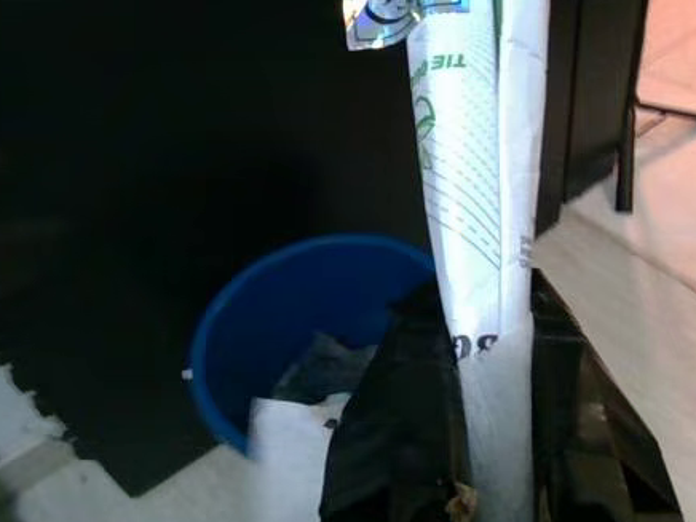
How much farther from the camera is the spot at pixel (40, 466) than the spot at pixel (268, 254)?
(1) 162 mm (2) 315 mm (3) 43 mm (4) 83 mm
1
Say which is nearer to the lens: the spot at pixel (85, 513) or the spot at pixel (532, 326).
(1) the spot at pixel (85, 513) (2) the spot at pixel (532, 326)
2
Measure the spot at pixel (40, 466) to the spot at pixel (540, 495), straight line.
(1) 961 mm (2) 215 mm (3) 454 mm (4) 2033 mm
1
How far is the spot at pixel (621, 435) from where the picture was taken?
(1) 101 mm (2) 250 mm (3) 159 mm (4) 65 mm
4
